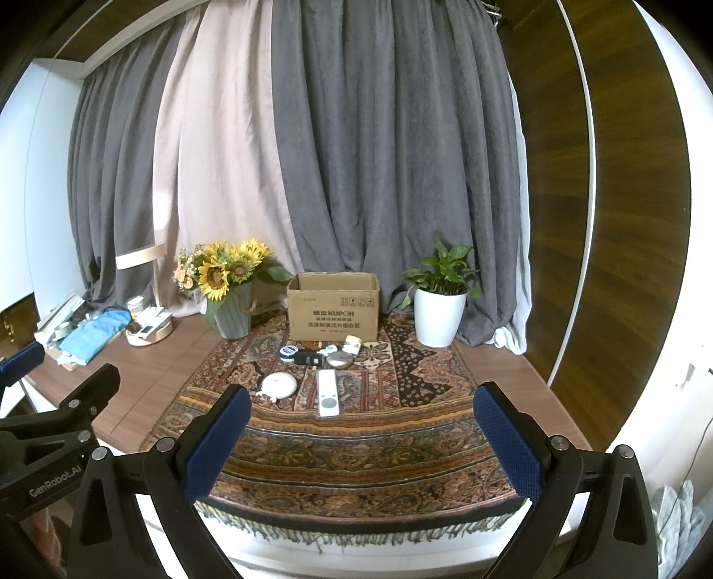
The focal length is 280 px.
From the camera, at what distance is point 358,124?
658 mm

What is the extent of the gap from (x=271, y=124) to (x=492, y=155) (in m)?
0.651

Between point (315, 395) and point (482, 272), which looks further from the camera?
point (482, 272)

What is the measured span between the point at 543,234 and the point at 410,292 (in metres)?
0.392

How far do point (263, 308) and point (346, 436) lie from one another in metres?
0.582

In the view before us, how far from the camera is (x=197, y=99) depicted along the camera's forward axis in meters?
0.569

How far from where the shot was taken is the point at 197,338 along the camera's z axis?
72.2cm

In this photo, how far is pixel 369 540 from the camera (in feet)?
0.832

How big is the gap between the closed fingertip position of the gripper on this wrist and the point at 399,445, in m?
0.349

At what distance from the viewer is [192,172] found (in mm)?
672

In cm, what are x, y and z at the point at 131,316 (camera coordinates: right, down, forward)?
(-89.9, 4.2, 80.0)

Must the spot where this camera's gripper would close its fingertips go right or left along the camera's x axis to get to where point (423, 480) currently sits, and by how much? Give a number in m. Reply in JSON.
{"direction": "right", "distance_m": 0.093}

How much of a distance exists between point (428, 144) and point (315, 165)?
31.1cm

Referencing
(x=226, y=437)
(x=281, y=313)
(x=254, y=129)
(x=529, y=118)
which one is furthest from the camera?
(x=281, y=313)

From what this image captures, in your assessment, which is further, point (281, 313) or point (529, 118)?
point (281, 313)

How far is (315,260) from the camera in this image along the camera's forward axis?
87.7 cm

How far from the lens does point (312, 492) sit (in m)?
0.322

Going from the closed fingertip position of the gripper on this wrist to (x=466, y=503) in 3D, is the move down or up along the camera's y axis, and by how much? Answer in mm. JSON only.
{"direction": "down", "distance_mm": 245}

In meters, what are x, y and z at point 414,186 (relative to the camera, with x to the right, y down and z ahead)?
(0.154, -0.339, 0.721)

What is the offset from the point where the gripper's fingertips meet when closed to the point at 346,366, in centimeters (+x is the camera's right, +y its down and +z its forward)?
(-3.2, 10.4, 49.1)

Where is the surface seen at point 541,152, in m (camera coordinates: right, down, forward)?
(0.466, -0.391, 0.508)

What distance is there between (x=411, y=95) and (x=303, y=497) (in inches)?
37.33

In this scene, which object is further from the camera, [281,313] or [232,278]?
[281,313]

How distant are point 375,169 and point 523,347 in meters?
0.628

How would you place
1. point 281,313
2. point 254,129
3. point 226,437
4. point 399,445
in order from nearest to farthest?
point 226,437
point 399,445
point 254,129
point 281,313

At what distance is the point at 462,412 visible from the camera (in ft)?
1.563

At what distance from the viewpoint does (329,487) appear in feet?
1.091
